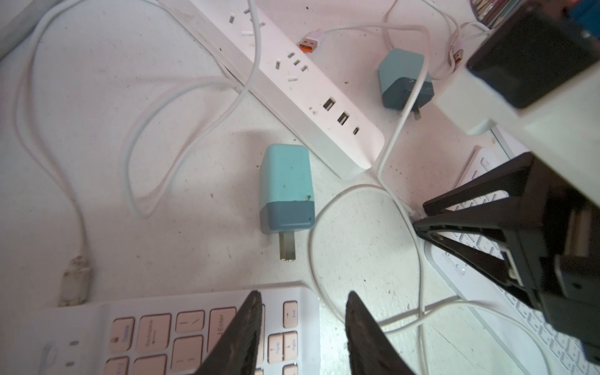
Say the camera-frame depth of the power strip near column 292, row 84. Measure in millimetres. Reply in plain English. Seen from the camera, the power strip near column 292, row 84 lies at a depth of 147 millimeters.
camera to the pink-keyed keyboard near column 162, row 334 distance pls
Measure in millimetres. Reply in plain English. Along the camera's viewing axis, the pink-keyed keyboard near column 162, row 334 is 112 millimeters out.
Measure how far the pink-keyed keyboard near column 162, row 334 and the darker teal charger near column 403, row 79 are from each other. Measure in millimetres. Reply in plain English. The 3D distance between the pink-keyed keyboard near column 162, row 334 and the darker teal charger near column 403, row 79 comes to 244 millimeters.
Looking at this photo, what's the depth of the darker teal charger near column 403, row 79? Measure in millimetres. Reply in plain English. Measured from the camera, the darker teal charger near column 403, row 79 is 185 millimeters away.
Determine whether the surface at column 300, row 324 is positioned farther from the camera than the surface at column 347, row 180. No
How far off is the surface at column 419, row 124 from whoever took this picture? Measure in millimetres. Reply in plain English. Relative to the camera, the surface at column 419, row 124 sits at a depth of 216 millimeters.
